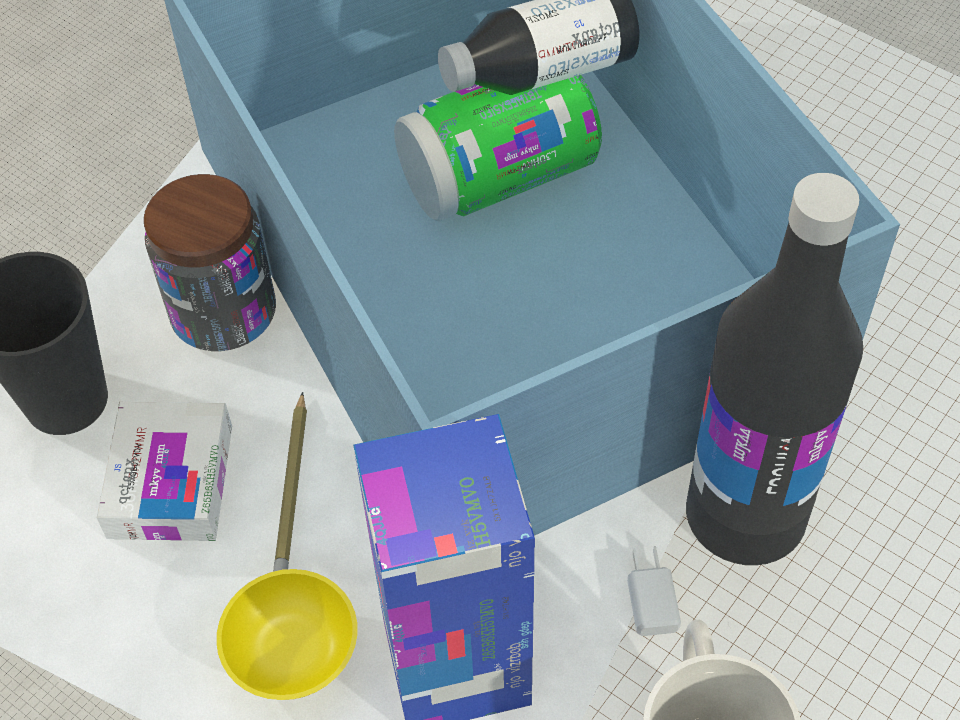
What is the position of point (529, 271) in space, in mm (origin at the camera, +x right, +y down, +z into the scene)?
(34, -62, 1062)

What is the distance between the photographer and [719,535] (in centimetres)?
91.7

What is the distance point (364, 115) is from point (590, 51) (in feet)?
0.69

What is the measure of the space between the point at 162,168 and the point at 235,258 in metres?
1.10

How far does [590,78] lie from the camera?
1.17 meters

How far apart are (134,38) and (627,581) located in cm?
148.5

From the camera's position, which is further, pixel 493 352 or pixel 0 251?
pixel 0 251

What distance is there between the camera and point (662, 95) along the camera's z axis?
1073 millimetres

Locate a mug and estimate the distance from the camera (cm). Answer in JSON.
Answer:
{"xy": [717, 686], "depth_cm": 81.9}

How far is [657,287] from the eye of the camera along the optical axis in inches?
41.42

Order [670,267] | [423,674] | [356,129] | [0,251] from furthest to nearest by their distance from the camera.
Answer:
1. [0,251]
2. [356,129]
3. [670,267]
4. [423,674]

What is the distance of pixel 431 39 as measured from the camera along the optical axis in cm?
115.5

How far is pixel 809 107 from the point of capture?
1149 mm

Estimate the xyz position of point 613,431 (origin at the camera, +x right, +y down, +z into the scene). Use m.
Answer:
(0.078, 0.042, 0.892)

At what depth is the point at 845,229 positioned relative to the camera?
0.71 m

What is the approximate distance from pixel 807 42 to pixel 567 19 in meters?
0.27

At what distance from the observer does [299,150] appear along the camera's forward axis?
3.710 ft

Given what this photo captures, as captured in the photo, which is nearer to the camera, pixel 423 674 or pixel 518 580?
pixel 518 580

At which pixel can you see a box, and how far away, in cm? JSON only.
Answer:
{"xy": [452, 567], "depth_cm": 72.0}
